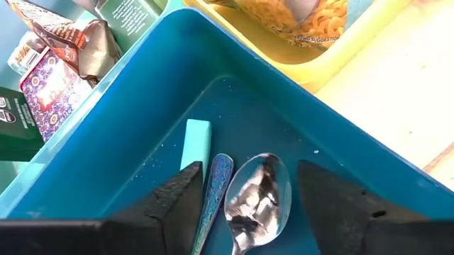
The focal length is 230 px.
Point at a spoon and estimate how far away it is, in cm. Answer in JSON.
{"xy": [257, 198], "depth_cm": 13.9}
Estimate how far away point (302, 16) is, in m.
0.115
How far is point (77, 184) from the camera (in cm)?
16.0
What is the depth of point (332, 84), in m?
0.154
